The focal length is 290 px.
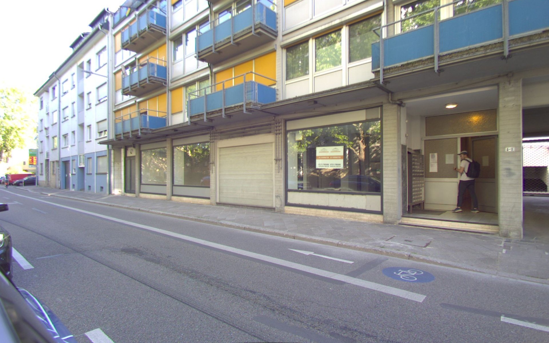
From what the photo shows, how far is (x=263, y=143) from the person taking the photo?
1120 centimetres

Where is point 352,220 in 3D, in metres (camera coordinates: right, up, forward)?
(2.52, -1.46, 8.66)

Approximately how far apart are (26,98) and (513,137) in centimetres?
10363

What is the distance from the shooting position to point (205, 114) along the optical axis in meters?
11.1

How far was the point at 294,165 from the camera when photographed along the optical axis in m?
10.8

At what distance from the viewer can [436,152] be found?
9.31m

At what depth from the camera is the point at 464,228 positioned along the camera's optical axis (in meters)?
6.93

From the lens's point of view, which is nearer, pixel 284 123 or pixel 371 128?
pixel 371 128

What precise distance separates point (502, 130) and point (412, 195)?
2.64 m

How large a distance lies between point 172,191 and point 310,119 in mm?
9454

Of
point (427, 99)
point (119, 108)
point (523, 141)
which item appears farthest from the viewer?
point (119, 108)

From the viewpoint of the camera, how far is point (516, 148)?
612 centimetres

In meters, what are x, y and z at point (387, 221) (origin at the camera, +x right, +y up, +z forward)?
(3.24, -1.39, 7.93)

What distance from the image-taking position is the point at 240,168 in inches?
475

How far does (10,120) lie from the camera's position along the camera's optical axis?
246 feet

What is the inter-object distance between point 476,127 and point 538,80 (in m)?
2.40

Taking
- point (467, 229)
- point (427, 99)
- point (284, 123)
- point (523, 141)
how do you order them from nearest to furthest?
point (523, 141)
point (467, 229)
point (427, 99)
point (284, 123)

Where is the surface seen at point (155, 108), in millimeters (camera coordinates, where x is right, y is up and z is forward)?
(-6877, 3588, 17043)

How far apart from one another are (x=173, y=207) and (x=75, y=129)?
21139 millimetres

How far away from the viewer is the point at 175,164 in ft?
52.2

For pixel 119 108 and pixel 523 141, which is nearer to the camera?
pixel 523 141

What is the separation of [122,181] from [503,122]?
22331mm

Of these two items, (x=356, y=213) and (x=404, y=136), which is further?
(x=356, y=213)
